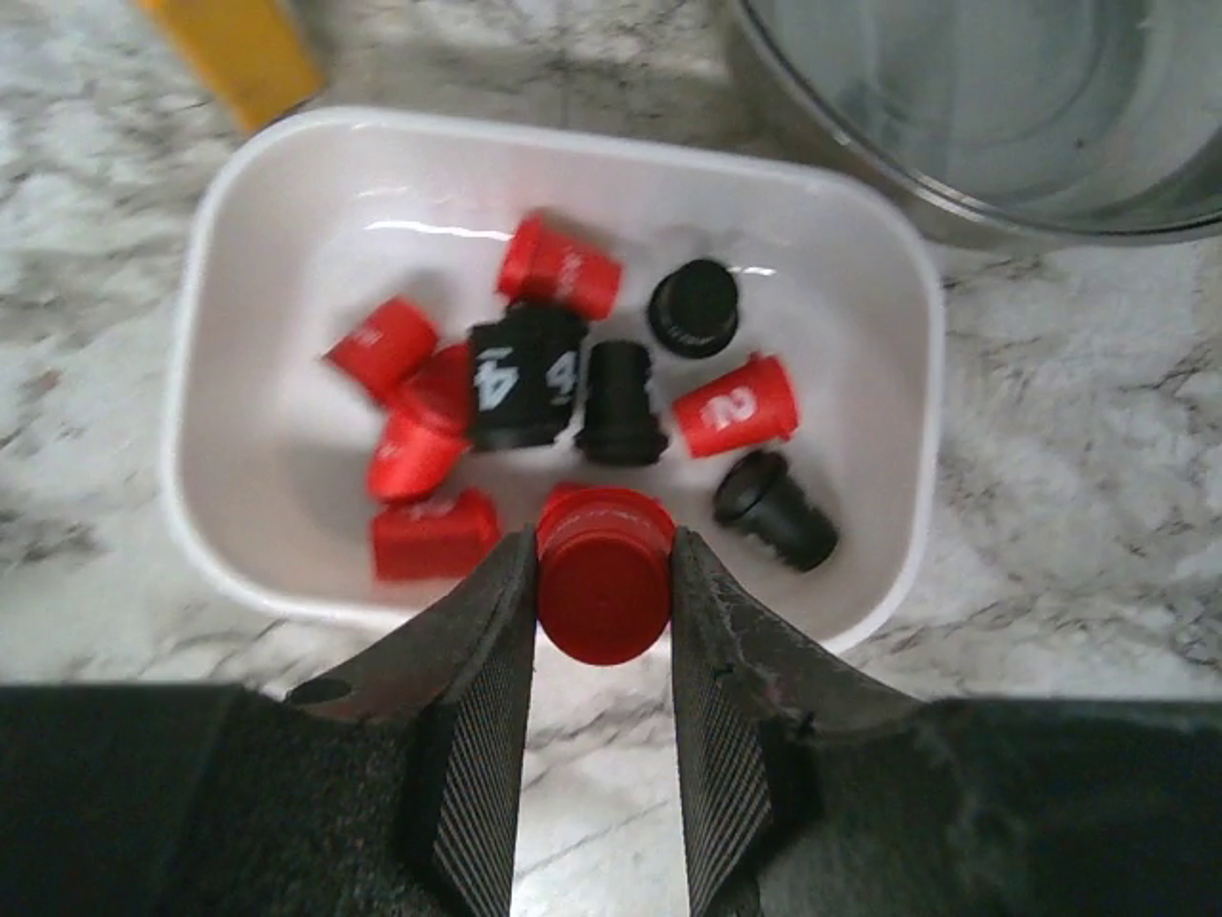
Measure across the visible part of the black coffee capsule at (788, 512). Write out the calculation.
Actual size ~ 4.9 cm
Endpoints: (727, 476), (837, 541)
Apparent size = sqrt((837 - 727)**2 + (541 - 476)**2) = 128 px
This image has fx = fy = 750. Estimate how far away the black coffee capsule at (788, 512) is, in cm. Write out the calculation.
Depth = focal length * actual size / apparent size = 750 * 4.9 / 128 = 28.7 cm
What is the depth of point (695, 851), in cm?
10.9
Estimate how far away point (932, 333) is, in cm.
24.8
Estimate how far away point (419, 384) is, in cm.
26.5
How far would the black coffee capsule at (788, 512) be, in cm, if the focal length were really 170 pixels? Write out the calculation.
Depth = focal length * actual size / apparent size = 170 * 4.9 / 128 = 6.5 cm
